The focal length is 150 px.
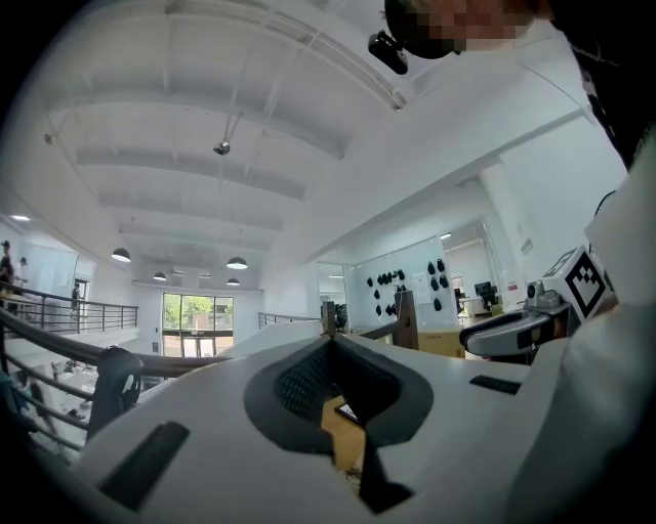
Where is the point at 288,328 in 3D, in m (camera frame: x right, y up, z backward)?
(-0.578, -0.957, -2.045)

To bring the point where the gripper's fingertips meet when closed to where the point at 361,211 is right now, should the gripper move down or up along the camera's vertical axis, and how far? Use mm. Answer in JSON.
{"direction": "up", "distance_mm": 671}

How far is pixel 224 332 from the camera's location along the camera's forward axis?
17.868 feet

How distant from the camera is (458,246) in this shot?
498.7 cm

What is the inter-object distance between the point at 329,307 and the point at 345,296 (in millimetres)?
1844

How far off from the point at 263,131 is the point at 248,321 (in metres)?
6.45

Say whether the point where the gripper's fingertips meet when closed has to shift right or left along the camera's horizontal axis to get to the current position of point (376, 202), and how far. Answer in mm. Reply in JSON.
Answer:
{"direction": "right", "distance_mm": 537}

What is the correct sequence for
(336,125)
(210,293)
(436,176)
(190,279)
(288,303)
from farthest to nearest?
(210,293) → (190,279) → (288,303) → (336,125) → (436,176)

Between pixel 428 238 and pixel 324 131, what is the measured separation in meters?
2.83

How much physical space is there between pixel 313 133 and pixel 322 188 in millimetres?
979

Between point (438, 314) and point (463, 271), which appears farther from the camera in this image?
point (463, 271)

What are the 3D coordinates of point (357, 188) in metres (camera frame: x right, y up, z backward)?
(0.374, 0.973, -1.967)

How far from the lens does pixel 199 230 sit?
3814mm

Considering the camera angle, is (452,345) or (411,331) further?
(452,345)

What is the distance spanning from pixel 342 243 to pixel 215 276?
18.518 ft

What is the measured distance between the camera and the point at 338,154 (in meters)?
2.25

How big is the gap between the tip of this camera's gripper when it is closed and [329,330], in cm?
244.3

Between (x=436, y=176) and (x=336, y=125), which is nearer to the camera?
(x=436, y=176)

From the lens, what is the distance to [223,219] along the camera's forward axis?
3546 mm

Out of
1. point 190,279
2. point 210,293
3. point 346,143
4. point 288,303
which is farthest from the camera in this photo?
point 210,293

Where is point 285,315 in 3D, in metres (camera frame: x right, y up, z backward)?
(-1.238, -1.561, -4.129)

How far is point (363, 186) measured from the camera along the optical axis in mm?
1869

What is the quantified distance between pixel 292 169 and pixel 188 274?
5.36 metres

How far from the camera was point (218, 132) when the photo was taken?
165.7 centimetres

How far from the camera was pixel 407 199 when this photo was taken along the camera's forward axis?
1.40 metres

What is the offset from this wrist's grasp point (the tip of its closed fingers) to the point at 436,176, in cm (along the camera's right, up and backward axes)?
(94.6, 80.8, -101.6)

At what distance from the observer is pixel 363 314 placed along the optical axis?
4.11 metres
